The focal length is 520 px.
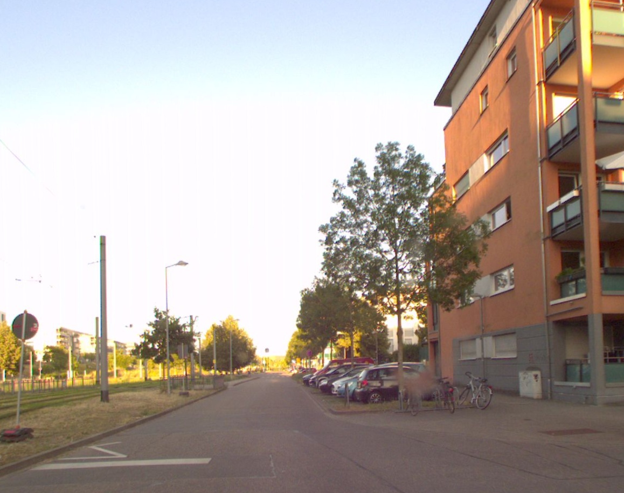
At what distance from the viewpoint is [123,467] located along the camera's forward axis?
25.1 feet

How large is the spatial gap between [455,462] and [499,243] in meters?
17.2

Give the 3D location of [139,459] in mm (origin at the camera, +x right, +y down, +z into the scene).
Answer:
(-3050, 3658, 8517)

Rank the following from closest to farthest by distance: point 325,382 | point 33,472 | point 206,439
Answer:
point 33,472, point 206,439, point 325,382

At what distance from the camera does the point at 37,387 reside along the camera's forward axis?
111 ft

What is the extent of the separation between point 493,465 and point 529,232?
1489 centimetres

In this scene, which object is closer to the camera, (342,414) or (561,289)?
(342,414)

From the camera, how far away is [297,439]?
10.9 meters

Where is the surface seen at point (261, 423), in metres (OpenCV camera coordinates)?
(-1.47, 4.98, 14.29)

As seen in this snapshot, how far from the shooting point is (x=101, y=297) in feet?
76.8

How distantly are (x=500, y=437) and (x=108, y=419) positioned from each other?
11530 millimetres

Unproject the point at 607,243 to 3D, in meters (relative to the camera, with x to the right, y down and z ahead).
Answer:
(10.64, 0.04, 19.83)

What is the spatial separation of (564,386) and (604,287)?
354 cm

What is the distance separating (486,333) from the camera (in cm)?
2451

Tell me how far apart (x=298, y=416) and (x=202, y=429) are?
4.26 m

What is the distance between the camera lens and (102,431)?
489 inches

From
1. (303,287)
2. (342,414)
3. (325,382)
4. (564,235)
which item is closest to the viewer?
(342,414)

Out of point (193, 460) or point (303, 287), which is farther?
point (303, 287)

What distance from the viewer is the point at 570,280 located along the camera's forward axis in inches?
715

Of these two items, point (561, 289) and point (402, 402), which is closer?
point (402, 402)

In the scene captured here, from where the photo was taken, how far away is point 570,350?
18743 millimetres

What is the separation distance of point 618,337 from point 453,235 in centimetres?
794

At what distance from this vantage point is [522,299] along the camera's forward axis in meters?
21.2
